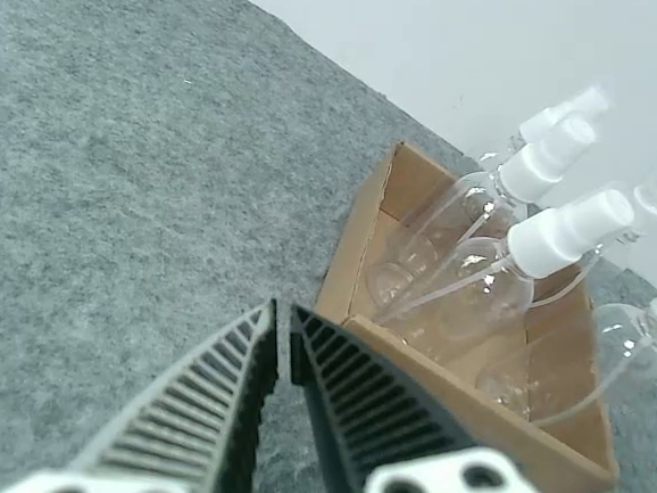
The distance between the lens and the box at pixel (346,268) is 25.2 centimetres.
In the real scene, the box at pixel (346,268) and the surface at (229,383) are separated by 15.5 centimetres, point to point.
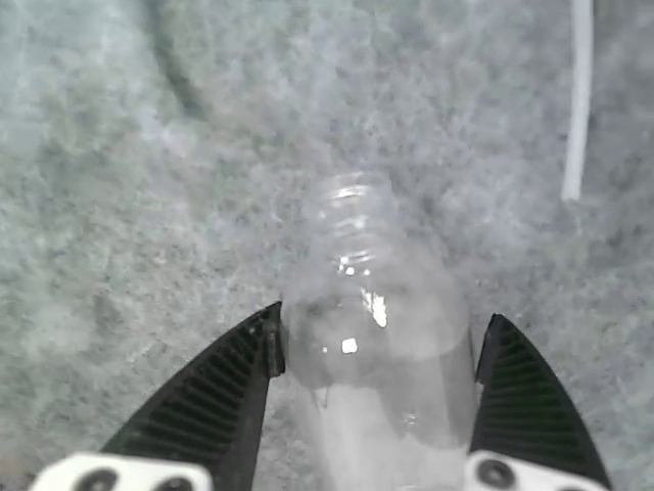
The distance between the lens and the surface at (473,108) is 10.6 centimetres.
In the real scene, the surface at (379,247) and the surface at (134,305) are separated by 7.0 centimetres, point to point.
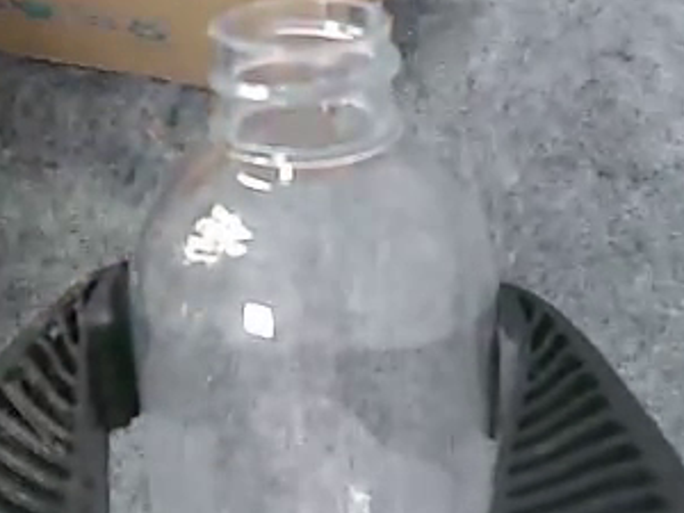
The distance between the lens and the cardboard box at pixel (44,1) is 19.3 centimetres.
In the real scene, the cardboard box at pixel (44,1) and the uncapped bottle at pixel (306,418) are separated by 11.2 centimetres, point to point.
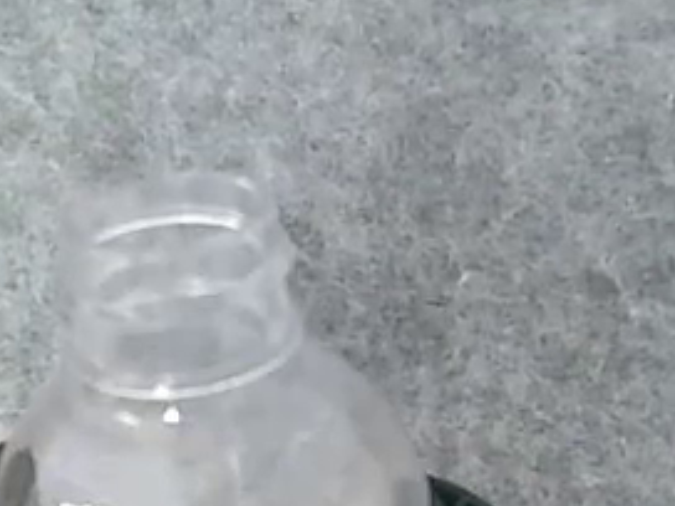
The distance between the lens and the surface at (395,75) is 22.7 centimetres.
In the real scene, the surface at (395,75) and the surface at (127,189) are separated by 5.8 centimetres, point to point.
